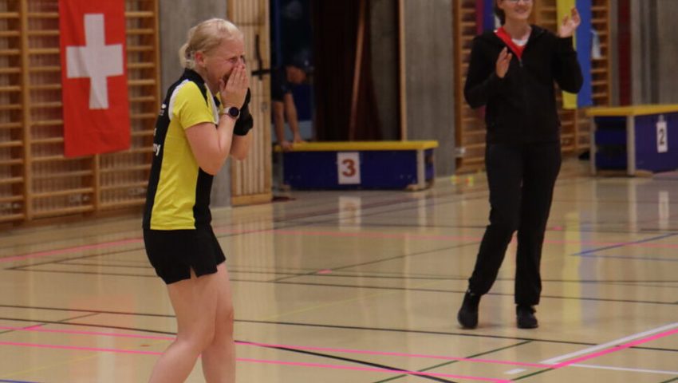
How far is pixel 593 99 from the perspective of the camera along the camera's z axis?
124 feet

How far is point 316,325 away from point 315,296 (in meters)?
1.82

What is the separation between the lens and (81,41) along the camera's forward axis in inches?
882

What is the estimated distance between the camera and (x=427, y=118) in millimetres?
30266

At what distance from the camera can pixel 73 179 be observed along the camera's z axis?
2283cm

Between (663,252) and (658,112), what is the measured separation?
12.3 m

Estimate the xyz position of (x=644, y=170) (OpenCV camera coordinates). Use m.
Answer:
(3.65, -0.25, 29.09)

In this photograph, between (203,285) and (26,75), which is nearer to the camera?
(203,285)

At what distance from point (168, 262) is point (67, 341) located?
440 centimetres

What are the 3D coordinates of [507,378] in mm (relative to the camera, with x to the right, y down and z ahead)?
(708, 785, 10219)

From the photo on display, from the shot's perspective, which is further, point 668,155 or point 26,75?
point 668,155

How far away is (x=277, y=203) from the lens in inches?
1020

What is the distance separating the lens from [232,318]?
846 cm

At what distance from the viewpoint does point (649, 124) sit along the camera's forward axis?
29.1m

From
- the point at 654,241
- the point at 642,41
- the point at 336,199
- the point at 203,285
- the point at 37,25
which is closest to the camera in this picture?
the point at 203,285

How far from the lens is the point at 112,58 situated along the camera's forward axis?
2291cm

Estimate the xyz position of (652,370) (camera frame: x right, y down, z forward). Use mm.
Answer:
(1337, 763, 10375)

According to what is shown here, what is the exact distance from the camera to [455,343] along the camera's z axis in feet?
38.7

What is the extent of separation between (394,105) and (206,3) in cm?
647

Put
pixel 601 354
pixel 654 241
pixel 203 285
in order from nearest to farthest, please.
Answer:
pixel 203 285
pixel 601 354
pixel 654 241

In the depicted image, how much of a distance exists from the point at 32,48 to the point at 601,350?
11.5 metres

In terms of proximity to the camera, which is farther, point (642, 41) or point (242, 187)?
point (642, 41)

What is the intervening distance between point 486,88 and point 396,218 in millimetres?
10469
